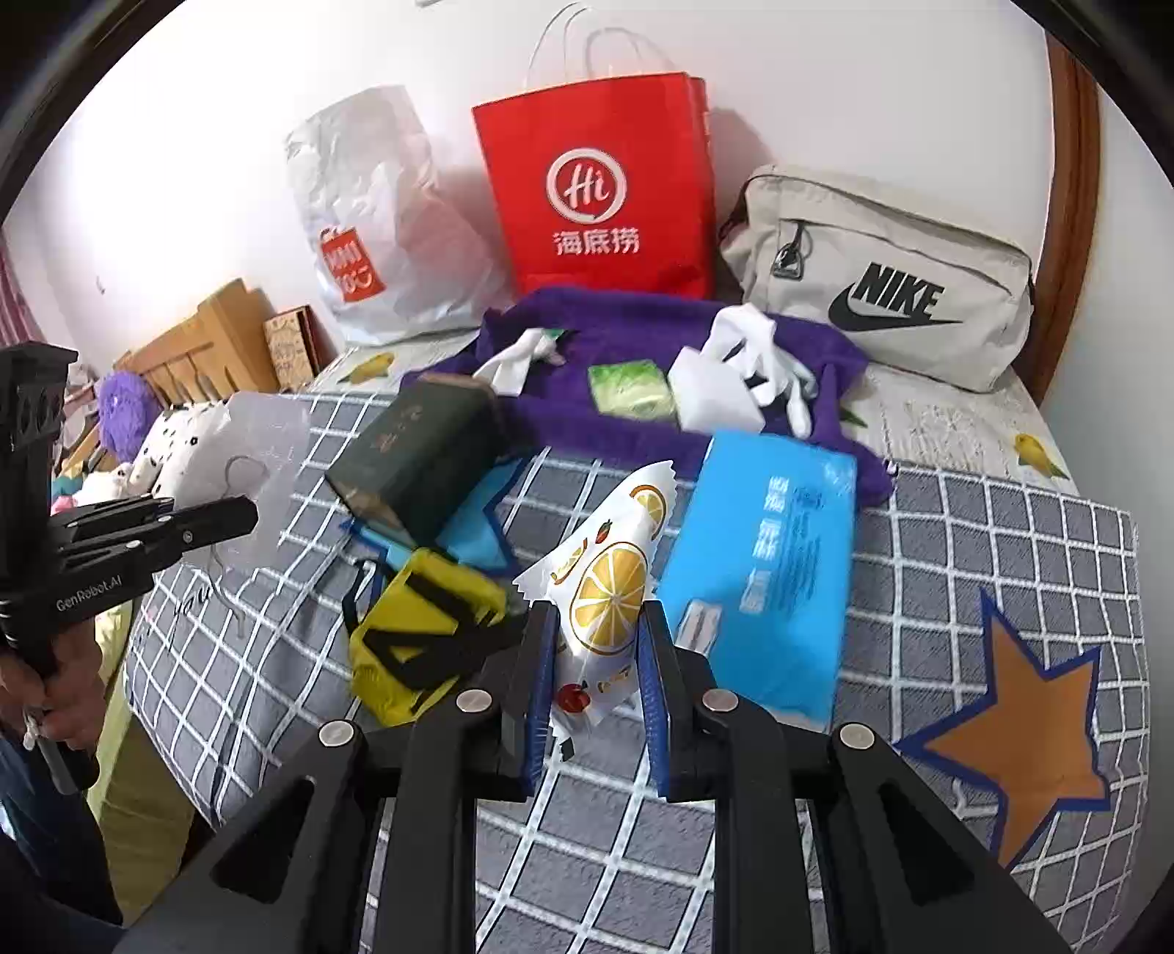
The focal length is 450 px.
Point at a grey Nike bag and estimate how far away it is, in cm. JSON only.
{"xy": [931, 296], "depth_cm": 30.9}
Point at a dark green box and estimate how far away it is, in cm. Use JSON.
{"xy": [405, 475], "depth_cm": 26.6}
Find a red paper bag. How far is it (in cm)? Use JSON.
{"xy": [601, 173], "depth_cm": 36.6}
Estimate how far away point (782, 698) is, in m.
0.152
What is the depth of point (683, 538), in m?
0.212
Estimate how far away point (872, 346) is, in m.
0.363
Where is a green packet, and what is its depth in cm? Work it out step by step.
Position in the image: (633, 389)
Opposite edges: (592, 397), (668, 388)
Span in pixels = √((668 − 592)² + (397 − 388)²) = 77 px
True span ≈ 5.8 cm
Depth = focal length × true span / span in pixels = 450 × 5.8 / 77 = 33.9 cm
